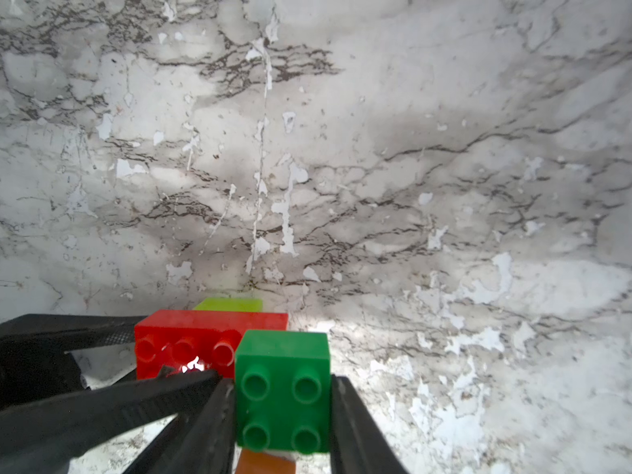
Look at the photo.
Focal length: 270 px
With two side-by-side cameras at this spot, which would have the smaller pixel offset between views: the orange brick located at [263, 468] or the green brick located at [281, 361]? The orange brick
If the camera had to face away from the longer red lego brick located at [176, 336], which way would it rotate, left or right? Right
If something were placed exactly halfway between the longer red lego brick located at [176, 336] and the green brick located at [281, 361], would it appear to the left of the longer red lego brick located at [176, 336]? No
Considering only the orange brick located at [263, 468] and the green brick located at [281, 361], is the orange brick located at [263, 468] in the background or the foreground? The background
